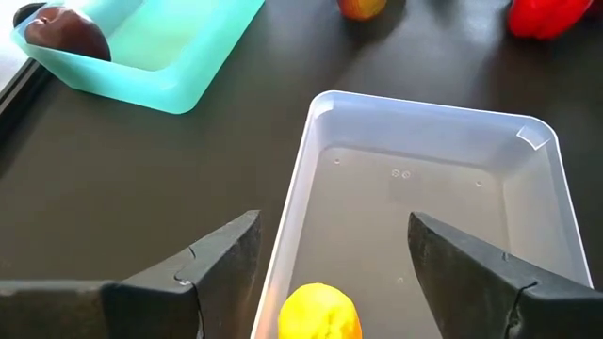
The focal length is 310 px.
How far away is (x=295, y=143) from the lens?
1.005ft

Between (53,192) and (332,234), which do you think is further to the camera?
(53,192)

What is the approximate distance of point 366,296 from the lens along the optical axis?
0.234 metres

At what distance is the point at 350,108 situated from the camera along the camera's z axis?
260 millimetres

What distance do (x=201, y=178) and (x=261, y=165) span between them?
0.058 metres

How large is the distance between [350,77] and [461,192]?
17.2 cm

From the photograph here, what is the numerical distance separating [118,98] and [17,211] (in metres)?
0.144

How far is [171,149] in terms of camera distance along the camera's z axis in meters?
0.307

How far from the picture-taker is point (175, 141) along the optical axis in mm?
311

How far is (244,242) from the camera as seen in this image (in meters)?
0.091

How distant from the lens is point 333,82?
0.346m

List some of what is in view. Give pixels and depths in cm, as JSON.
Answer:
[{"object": "yellow lemon", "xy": [320, 312], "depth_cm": 18.4}]

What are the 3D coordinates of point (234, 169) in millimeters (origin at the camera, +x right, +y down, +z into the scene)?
(-68, -4, 294)

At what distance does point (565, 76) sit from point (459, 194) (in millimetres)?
214

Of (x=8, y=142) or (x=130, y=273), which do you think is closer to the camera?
(x=130, y=273)

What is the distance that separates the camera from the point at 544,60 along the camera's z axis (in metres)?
0.356

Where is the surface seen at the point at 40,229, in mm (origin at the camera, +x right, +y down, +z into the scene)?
(-233, 50, 267)

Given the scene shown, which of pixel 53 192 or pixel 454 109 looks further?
pixel 53 192
